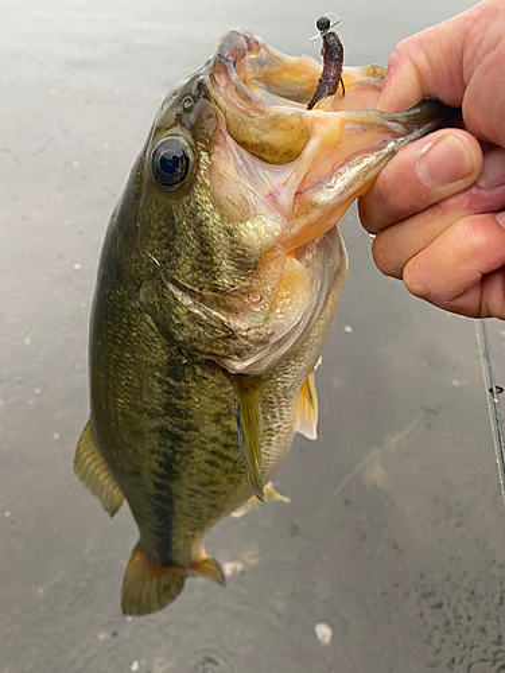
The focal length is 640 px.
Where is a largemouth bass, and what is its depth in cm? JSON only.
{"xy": [224, 295], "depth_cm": 29.9}
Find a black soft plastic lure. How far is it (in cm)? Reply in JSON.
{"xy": [329, 62], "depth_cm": 26.8}
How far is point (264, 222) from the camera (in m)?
0.28
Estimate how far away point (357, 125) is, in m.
0.27
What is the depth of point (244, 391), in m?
0.33
